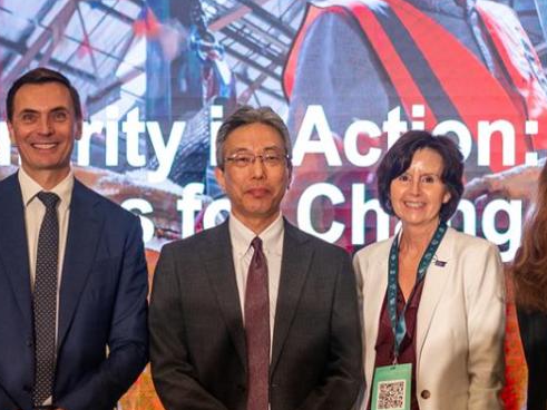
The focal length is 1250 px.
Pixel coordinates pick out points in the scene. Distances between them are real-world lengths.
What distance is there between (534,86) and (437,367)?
1493 millimetres

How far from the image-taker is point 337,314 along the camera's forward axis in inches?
127

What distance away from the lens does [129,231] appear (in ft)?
11.2

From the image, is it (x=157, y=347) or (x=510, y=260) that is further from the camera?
(x=510, y=260)

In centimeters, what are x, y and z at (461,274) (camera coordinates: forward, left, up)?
(332, -50, -19)

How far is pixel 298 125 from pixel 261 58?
28 cm

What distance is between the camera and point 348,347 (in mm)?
3203

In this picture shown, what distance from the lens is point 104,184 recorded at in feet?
15.3

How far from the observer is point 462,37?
4.41 metres

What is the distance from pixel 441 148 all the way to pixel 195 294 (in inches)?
31.4

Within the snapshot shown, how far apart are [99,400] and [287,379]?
0.48 metres

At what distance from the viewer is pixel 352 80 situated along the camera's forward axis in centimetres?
451

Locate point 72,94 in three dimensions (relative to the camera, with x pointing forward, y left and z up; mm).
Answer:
(3477, 540, 301)

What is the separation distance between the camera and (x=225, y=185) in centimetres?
338

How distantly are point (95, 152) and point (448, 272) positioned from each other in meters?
1.80

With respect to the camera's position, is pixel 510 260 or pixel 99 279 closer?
pixel 99 279

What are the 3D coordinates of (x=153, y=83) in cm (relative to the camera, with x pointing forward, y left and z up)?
(463, 43, 44)

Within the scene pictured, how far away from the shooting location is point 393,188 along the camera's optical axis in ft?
11.3

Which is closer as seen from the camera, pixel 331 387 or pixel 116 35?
pixel 331 387

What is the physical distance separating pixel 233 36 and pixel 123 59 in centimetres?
42

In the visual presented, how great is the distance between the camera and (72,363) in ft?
10.8
